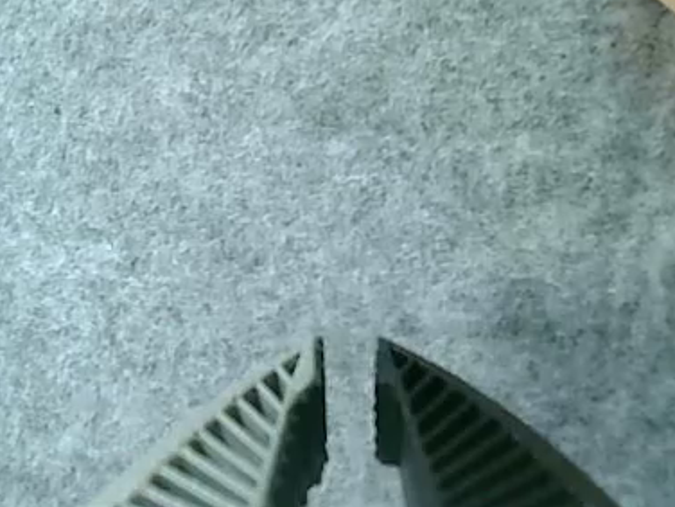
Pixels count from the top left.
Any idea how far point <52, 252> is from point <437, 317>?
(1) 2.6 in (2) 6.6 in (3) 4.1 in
(3) 4.1 in
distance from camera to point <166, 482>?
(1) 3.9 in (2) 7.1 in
(1) 3.9 in
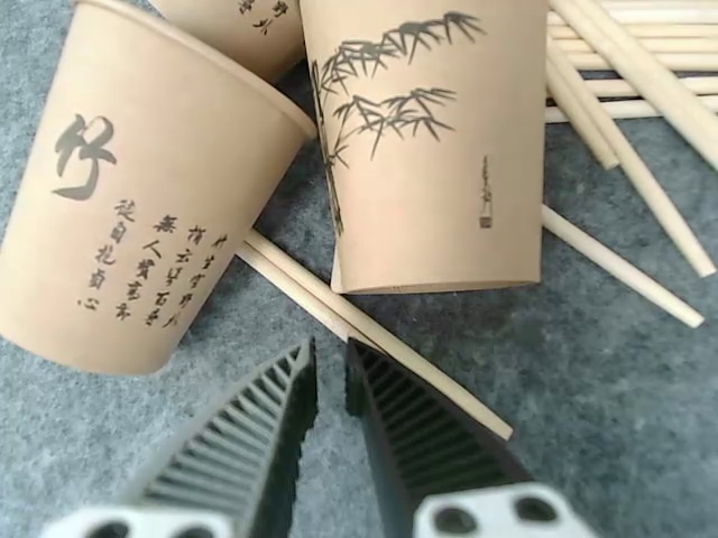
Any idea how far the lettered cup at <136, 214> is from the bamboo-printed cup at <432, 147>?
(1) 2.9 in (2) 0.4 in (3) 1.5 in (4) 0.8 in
(1) 2.9 in
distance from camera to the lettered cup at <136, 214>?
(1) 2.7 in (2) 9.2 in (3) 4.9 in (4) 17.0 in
(3) 4.9 in
